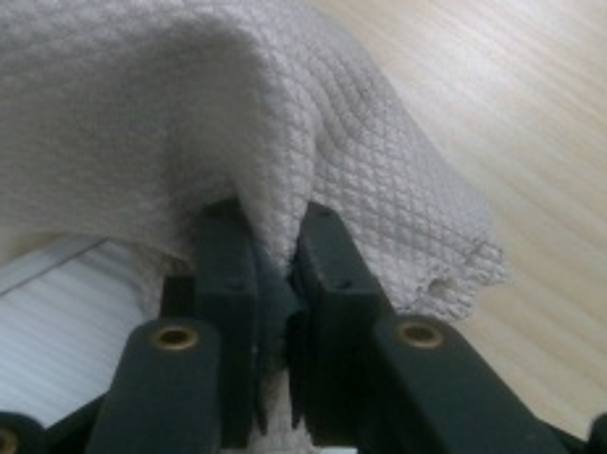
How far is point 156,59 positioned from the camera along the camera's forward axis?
0.080m

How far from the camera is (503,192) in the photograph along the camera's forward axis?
0.608 ft

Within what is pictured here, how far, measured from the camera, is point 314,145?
0.092 m

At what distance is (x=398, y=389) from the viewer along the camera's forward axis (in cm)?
6.4

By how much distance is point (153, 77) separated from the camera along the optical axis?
0.082 meters

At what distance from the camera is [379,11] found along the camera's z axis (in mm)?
210

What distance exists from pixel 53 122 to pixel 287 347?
0.049 meters

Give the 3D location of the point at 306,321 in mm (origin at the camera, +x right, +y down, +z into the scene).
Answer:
(0, 13, 81)

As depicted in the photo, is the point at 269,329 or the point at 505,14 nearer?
the point at 269,329

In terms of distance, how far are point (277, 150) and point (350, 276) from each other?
0.023m

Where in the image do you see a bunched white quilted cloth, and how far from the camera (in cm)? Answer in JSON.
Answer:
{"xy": [103, 90], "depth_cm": 8.1}

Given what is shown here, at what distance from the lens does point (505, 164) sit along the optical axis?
0.191 m

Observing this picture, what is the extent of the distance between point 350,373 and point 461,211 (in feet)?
0.196

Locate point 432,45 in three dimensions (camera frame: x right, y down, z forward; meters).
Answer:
(0.044, -0.064, 0.209)

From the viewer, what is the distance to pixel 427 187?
0.386 feet

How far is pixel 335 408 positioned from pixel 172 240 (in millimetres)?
42

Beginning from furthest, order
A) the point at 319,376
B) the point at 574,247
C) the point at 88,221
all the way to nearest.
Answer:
1. the point at 574,247
2. the point at 88,221
3. the point at 319,376

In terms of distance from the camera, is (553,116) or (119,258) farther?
(553,116)
